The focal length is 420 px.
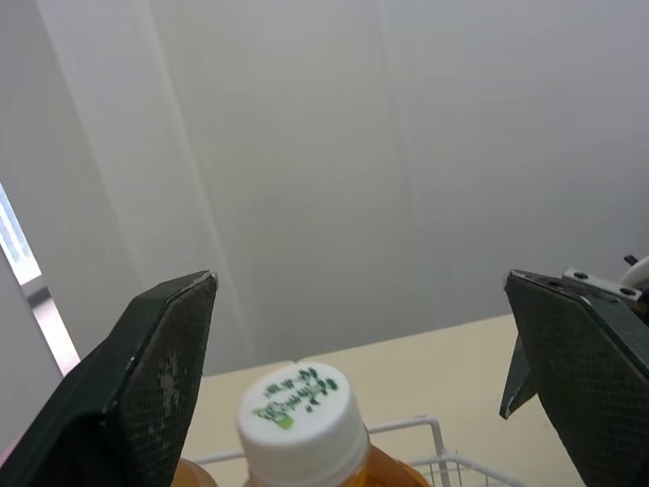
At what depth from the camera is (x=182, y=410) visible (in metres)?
0.075

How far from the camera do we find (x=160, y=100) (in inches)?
33.62

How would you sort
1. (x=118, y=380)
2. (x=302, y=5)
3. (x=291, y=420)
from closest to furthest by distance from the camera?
1. (x=118, y=380)
2. (x=291, y=420)
3. (x=302, y=5)

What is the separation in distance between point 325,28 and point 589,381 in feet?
2.886

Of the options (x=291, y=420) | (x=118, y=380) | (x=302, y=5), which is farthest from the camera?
(x=302, y=5)

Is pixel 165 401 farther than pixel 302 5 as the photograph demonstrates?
No

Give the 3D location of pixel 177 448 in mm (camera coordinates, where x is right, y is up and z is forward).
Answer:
(-26, -36, 74)

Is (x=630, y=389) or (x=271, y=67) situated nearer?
(x=630, y=389)

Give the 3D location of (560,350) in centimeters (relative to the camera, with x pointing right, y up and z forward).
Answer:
(4.5, -2.0, 7.8)

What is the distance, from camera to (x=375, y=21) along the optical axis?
82.1 cm

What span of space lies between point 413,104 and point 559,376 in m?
0.856

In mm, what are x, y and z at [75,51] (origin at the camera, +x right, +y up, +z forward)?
(-491, 380, 816)

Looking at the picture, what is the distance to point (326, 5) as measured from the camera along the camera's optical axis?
814mm

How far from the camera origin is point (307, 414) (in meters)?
0.096

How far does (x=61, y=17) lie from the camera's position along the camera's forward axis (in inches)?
31.55

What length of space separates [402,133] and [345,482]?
84.6 centimetres

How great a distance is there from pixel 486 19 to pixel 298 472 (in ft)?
3.071

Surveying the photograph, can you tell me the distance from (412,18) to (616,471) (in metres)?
0.905

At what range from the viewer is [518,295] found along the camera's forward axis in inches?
3.75

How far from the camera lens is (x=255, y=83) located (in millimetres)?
851

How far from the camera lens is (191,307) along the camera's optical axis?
3.17 inches

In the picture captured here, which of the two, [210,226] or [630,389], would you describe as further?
[210,226]

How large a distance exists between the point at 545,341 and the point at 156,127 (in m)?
0.916
